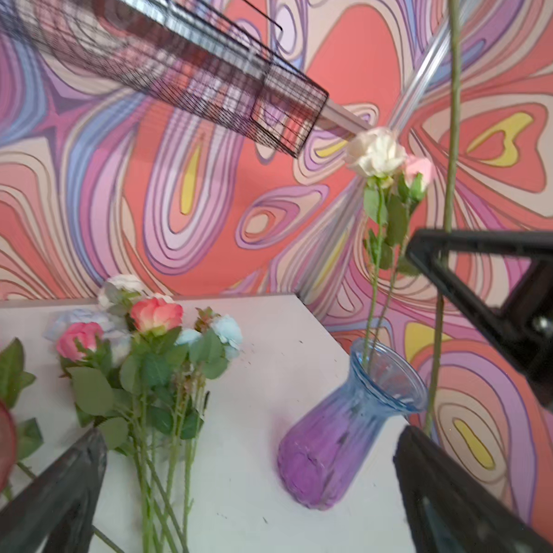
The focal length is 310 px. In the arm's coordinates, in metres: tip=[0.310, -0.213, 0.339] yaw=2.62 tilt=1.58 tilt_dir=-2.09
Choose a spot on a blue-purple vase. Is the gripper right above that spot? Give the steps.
Blue-purple vase: at (344, 440)
Going straight down, the gripper lands: below the picture
Gap right in the picture: about 0.217 m
Gap up in the picture: about 0.195 m
Picture right, in the arm's axes = (cos(yaw), sin(yaw)) = (cos(2.62), sin(2.62)) = (-0.867, 0.498)
Picture up, in the arm's axes = (-sin(yaw), cos(yaw)) = (-0.498, -0.867)
Move = gap right * picture right + gap up * picture up = 0.217 * (-0.867, 0.498) + 0.195 * (-0.498, -0.867) = (-0.285, -0.061) m
Target = tip + move = (0.310, -0.213) + (-0.285, -0.061) = (0.025, -0.274) m
Distance to move = sqrt((-0.285)^2 + (-0.061)^2) = 0.291 m
Lined up (within 0.02 m)? 0.291 >= 0.02, so no
